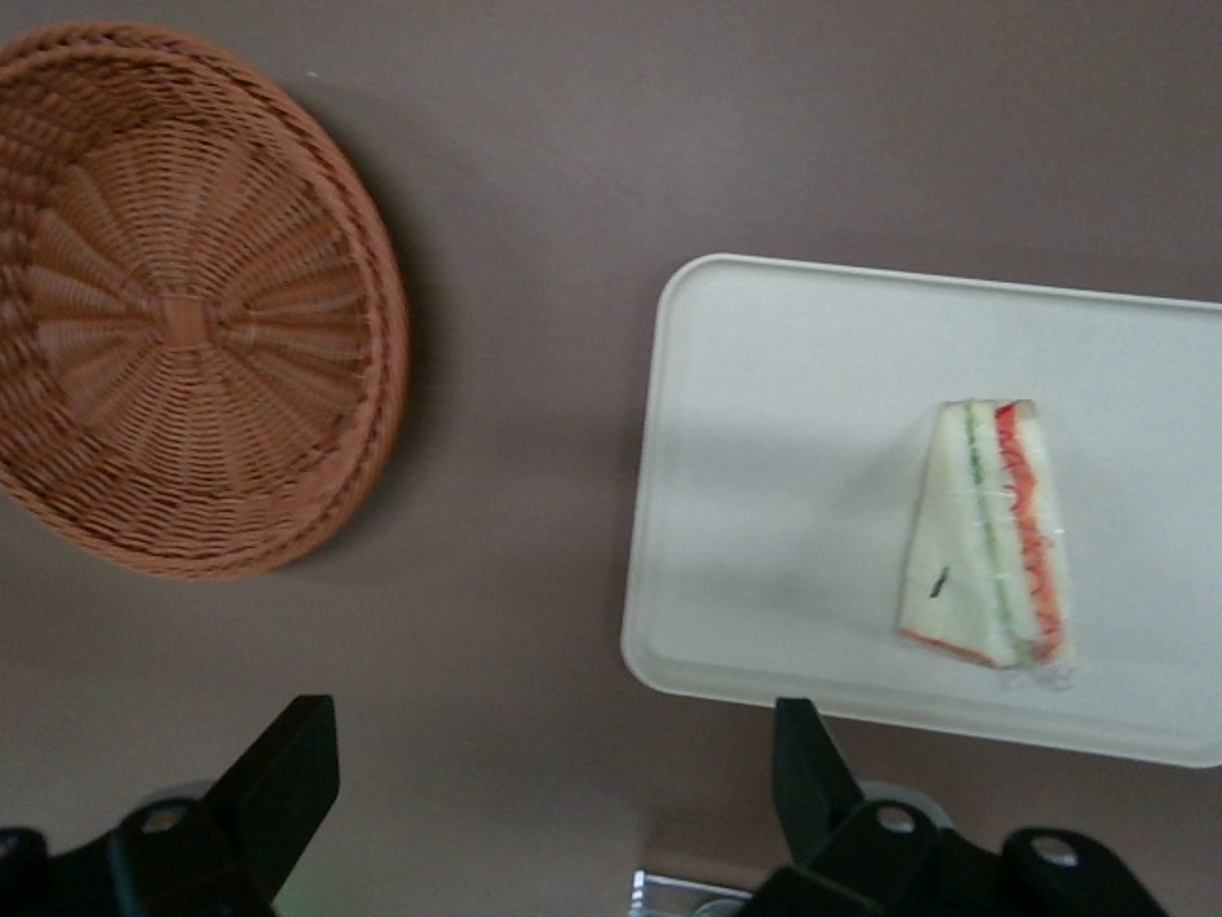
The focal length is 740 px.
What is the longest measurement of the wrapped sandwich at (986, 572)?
0.141 m

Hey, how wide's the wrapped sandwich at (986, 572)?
0.076 m

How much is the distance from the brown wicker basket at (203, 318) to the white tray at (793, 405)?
0.347 m

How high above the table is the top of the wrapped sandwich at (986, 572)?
0.094 m

